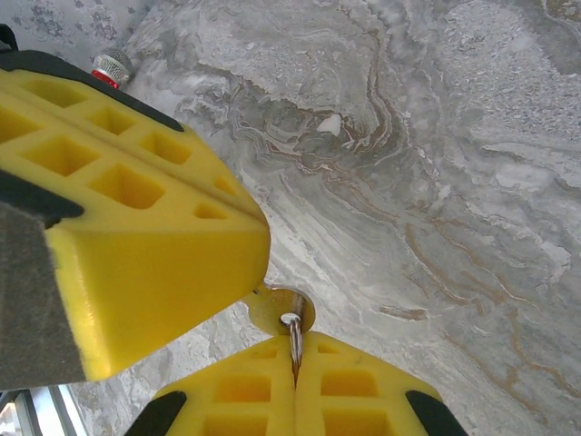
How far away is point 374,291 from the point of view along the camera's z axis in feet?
0.641

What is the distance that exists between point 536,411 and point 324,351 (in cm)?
11.7

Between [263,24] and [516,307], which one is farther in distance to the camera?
[263,24]

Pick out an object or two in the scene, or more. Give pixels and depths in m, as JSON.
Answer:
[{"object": "key", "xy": [278, 312], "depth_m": 0.088}]

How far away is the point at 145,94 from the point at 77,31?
26.7 centimetres

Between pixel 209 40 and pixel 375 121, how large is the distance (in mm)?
299

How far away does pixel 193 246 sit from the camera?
0.062 meters

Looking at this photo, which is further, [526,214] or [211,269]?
[526,214]

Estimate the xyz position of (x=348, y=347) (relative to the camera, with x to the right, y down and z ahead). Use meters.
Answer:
(0.013, 0.030, 0.081)

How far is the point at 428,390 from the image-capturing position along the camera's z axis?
64mm

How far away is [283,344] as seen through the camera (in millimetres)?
84

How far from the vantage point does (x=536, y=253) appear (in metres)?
0.163

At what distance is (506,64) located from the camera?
0.212m

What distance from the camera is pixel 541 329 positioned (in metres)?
0.150

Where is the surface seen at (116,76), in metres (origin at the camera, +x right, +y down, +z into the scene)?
(-0.249, -0.201, 0.500)

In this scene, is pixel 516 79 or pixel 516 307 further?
pixel 516 79

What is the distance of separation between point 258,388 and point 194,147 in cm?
5.5

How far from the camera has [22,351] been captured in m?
0.061
